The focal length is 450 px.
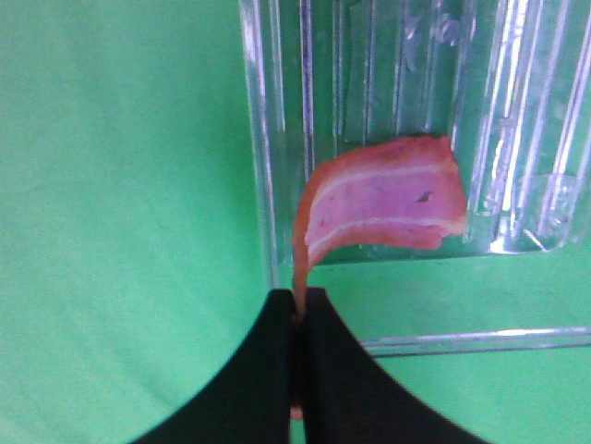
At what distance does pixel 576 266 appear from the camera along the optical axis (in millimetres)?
208

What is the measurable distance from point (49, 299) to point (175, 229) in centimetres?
6.8

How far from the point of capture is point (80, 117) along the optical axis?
0.170 meters

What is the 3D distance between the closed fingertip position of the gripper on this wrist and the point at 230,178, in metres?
0.078

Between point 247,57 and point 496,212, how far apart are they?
0.389 ft

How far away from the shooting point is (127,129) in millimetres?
173

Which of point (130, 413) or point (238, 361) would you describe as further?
point (130, 413)

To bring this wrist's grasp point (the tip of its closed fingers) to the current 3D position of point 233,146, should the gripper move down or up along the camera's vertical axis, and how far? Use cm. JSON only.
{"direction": "up", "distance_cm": 5.3}

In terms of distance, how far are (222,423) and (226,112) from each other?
0.126 m

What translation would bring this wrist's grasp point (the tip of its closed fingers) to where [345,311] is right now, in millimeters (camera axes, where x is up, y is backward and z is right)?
(-18, -88, 24)

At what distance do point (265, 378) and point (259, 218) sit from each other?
0.382ft

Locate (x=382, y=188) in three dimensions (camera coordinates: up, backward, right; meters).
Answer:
(0.005, -0.180, 0.035)

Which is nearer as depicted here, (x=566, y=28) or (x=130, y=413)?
(x=566, y=28)

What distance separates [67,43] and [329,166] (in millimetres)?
102

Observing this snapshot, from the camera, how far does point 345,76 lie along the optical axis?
165 mm

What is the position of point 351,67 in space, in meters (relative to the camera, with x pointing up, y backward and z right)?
(0.048, -0.163, 0.021)

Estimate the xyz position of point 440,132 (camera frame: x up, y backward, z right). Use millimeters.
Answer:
(26, -175, 56)

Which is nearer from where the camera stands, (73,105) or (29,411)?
(73,105)

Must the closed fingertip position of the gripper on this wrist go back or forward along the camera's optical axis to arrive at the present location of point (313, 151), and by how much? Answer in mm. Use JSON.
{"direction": "forward", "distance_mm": 55}

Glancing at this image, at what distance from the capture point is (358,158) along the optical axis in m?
0.176

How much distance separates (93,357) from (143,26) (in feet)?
0.509

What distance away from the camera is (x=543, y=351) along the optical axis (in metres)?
0.230

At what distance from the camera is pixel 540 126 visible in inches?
6.94

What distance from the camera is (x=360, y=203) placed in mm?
181

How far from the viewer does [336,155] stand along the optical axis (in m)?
0.177

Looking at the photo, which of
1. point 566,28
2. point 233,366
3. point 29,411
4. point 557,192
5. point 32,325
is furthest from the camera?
point 29,411

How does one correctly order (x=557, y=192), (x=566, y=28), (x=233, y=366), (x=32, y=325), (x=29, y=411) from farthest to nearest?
1. (x=29, y=411)
2. (x=32, y=325)
3. (x=557, y=192)
4. (x=566, y=28)
5. (x=233, y=366)
